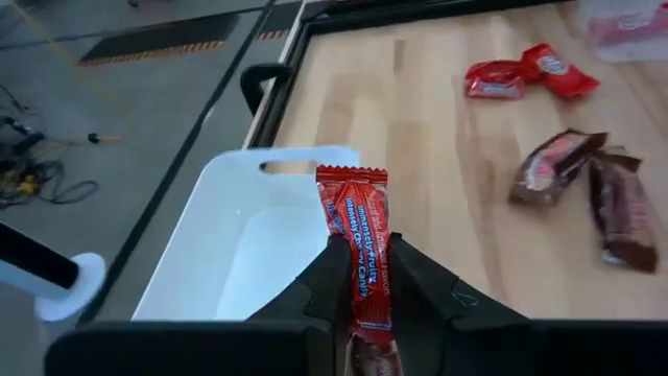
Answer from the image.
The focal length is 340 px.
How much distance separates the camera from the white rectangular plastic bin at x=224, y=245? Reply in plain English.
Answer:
It's roughly 30.5 cm from the lens.
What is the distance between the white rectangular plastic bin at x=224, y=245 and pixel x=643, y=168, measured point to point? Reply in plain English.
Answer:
Just about 37.2 cm.
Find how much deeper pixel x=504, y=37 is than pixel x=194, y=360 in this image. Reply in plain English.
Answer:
41.0 cm.
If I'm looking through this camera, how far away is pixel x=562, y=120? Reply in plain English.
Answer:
Roughly 33.9 cm.
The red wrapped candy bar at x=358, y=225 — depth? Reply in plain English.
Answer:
I'd estimate 10.2 cm.
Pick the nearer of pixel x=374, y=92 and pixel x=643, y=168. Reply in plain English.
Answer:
I'd say pixel x=643, y=168.
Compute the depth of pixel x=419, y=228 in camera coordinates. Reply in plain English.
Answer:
30.1 cm.
